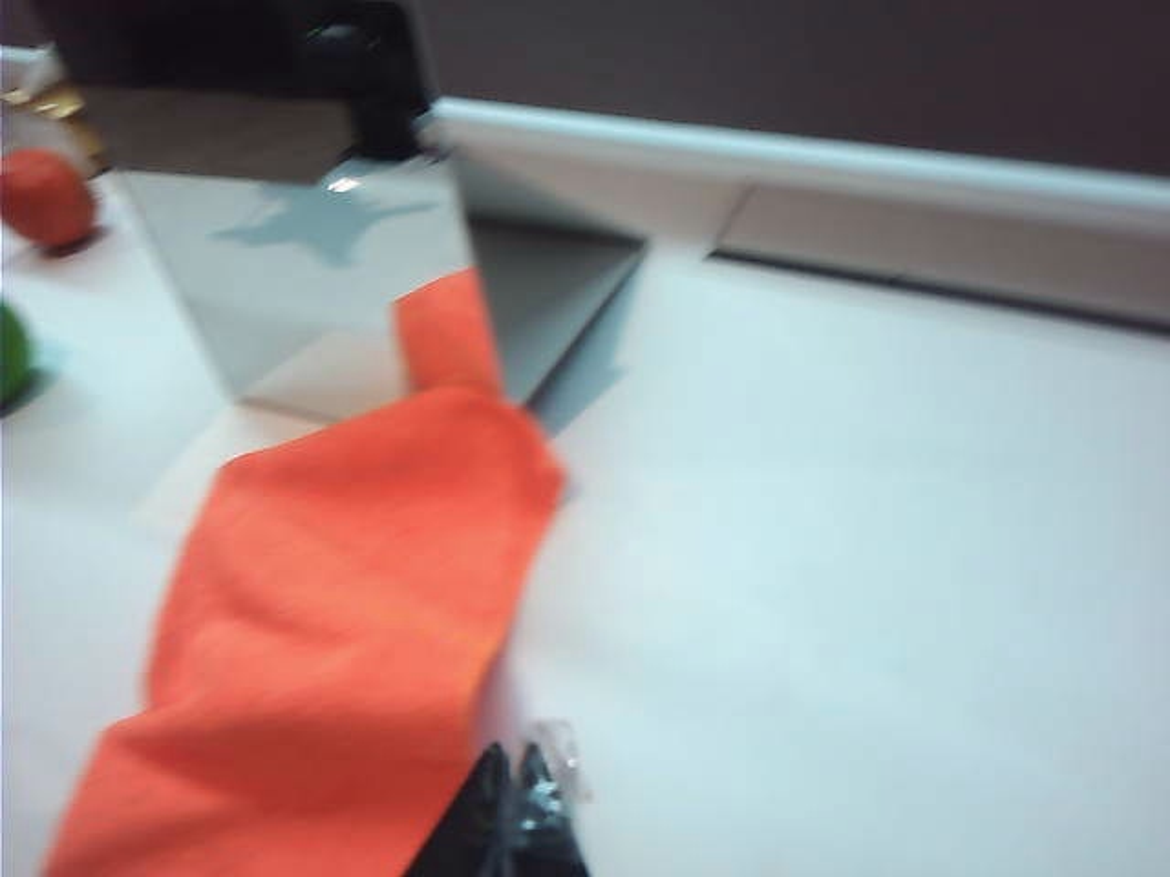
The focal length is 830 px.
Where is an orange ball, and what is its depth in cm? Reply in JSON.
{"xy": [46, 201], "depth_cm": 61.4}
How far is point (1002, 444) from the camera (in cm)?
41.3
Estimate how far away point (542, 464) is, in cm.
40.1
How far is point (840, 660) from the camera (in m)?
0.34
